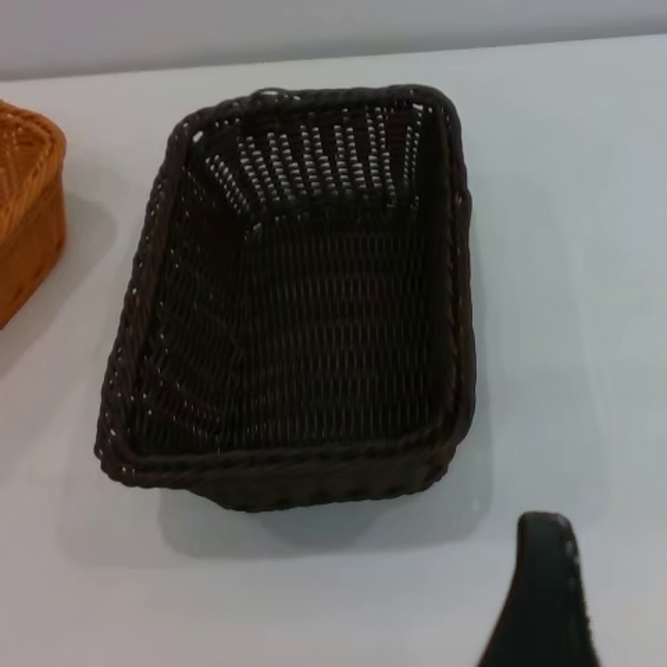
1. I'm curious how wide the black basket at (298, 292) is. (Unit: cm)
19.7 centimeters.
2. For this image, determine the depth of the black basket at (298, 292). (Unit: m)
0.583 meters.
